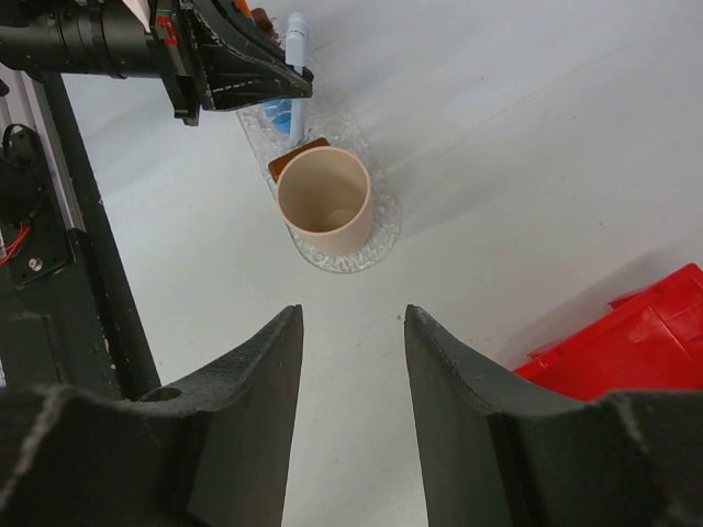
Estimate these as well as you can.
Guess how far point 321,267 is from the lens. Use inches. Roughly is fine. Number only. 18
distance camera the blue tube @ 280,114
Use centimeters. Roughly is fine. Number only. 42
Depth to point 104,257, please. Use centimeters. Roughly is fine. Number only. 49
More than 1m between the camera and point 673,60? No.
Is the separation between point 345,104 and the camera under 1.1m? Yes.
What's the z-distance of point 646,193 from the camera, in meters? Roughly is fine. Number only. 0.42
